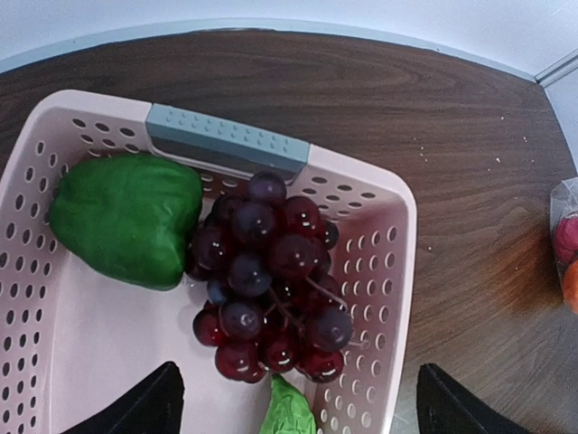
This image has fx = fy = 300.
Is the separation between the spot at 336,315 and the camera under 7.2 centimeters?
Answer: nope
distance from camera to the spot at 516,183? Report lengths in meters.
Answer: Looks like 0.326 meters.
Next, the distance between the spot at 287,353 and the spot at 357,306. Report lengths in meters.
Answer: My estimate is 0.066 meters.
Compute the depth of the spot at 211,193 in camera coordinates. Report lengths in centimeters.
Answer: The depth is 18.7 centimeters.
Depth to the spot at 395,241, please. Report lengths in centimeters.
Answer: 16.1 centimeters, roughly.
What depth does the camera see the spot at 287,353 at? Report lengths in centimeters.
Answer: It's 12.7 centimeters away.
